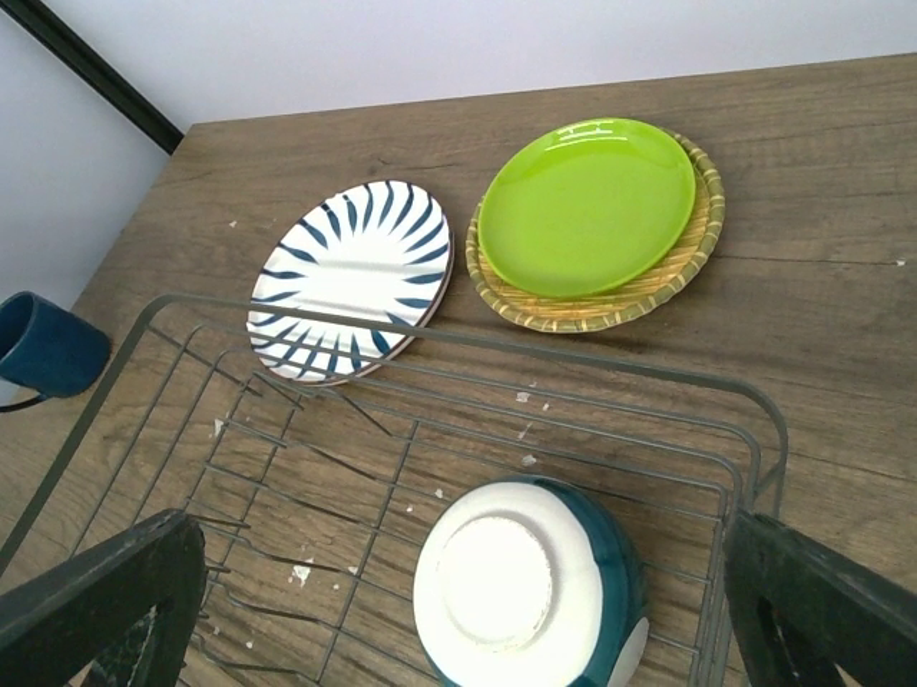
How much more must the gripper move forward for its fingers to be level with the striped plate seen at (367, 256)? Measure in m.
0.403 meters ahead.

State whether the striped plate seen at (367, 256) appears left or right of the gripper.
Left for the striped plate seen at (367, 256).

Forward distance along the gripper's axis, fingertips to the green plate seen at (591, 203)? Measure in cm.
Around 33.3 centimeters to go.

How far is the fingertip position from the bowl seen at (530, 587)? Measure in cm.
approx 15.6 centimeters

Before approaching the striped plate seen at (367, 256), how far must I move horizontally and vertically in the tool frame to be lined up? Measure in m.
Move 0.084 meters to the left and 0.067 meters down.

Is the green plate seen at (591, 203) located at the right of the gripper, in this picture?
Yes

